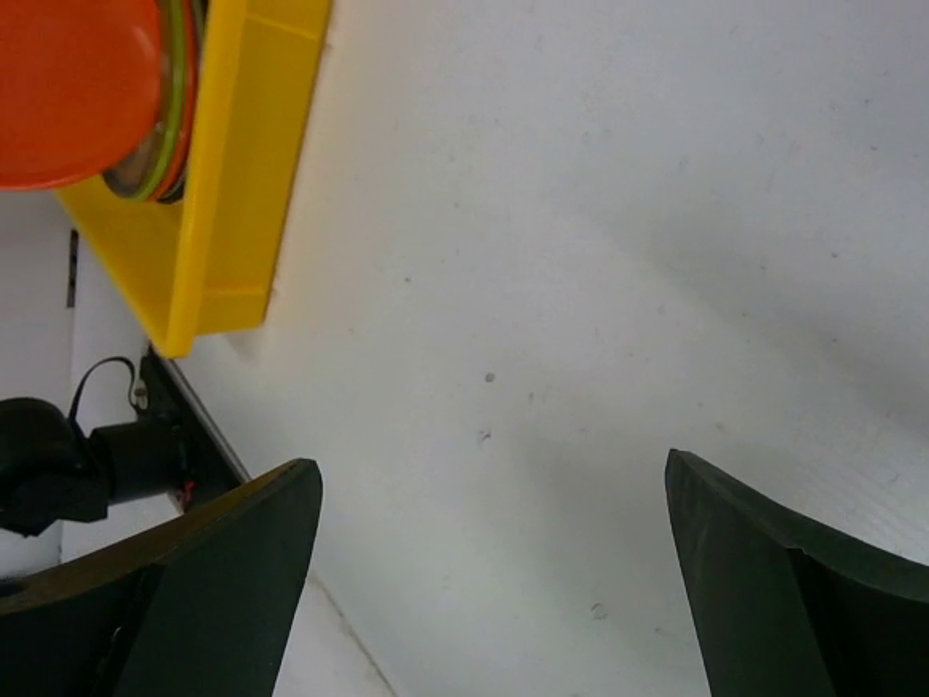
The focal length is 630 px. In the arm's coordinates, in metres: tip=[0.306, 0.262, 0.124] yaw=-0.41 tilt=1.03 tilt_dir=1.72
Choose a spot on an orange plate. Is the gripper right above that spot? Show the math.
Orange plate: pixel (80, 59)
Where the gripper would land: (681, 428)
Gap right in the image ≈ -0.304 m
Gap up in the image ≈ 0.188 m
Image right, in the arm's axes = (cos(yaw), sin(yaw)) = (cos(-0.41), sin(-0.41)) = (0.917, -0.399)
Image up, in the arm's axes = (-sin(yaw), cos(yaw)) = (0.399, 0.917)
Move = gap right · image right + gap up · image up = -0.304 · (0.917, -0.399) + 0.188 · (0.399, 0.917) = (-0.204, 0.294) m
Target = tip + move = (0.306, 0.262) + (-0.204, 0.294) = (0.102, 0.556) m
Length of the move = √((-0.204)² + 0.294²) = 0.358 m
Lined up (within 0.02 m)? 0.358 ≥ 0.02, so no
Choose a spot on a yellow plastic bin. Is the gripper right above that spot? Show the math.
Yellow plastic bin: pixel (194, 262)
Where the gripper would land: (681, 428)
Gap right in the image ≈ -0.255 m
Gap up in the image ≈ 0.078 m
Image right, in the arm's axes = (cos(yaw), sin(yaw)) = (cos(-0.41), sin(-0.41)) = (0.917, -0.399)
Image up, in the arm's axes = (-sin(yaw), cos(yaw)) = (0.399, 0.917)
Move = gap right · image right + gap up · image up = -0.255 · (0.917, -0.399) + 0.078 · (0.399, 0.917) = (-0.203, 0.173) m
Target = tip + move = (0.306, 0.262) + (-0.203, 0.173) = (0.103, 0.435) m
Length of the move = √((-0.203)² + 0.173²) = 0.267 m
Lined up (within 0.02 m)? 0.267 ≥ 0.02, so no
